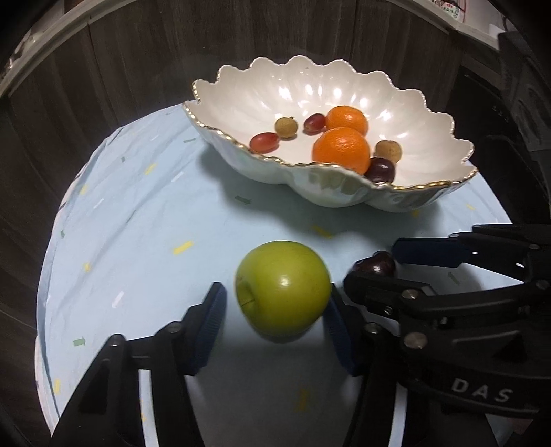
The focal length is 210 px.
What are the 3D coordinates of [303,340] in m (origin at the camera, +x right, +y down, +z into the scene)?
(0.017, 0.061, 0.108)

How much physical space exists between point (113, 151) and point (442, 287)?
39.4cm

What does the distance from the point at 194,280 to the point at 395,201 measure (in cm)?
13.2

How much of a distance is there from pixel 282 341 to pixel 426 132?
26.8 centimetres

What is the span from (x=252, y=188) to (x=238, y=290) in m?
0.10

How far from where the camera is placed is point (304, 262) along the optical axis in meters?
0.09

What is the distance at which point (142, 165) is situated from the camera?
0.626ft

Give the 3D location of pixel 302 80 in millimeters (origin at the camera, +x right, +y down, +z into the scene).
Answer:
(41, -220, 243)

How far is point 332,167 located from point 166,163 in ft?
0.58

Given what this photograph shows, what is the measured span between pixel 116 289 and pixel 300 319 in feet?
0.42

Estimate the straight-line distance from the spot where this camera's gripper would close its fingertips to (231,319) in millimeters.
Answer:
32

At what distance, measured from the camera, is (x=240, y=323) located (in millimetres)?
113

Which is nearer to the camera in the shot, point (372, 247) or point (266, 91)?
point (372, 247)

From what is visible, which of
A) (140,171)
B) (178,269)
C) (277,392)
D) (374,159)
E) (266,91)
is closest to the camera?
(277,392)

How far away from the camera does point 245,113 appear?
0.702 feet

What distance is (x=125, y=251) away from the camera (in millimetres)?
134

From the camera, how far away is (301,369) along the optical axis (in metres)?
0.10

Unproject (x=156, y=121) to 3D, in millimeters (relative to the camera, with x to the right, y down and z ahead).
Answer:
(-176, -170, 253)

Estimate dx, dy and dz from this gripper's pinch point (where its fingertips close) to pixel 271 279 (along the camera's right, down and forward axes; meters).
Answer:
(0.000, -0.016, -0.044)

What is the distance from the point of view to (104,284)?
11.8cm

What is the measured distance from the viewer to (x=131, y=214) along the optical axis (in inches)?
6.04

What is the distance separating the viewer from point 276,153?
0.618 feet

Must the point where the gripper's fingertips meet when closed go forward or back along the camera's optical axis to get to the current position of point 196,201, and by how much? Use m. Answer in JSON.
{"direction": "forward", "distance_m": 0.031}

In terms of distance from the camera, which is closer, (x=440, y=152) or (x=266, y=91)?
(x=440, y=152)

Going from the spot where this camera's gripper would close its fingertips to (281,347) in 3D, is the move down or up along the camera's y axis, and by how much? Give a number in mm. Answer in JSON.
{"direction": "down", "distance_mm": 29}

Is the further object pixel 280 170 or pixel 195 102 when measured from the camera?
pixel 195 102

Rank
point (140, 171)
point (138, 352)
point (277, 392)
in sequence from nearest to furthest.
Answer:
point (138, 352)
point (277, 392)
point (140, 171)
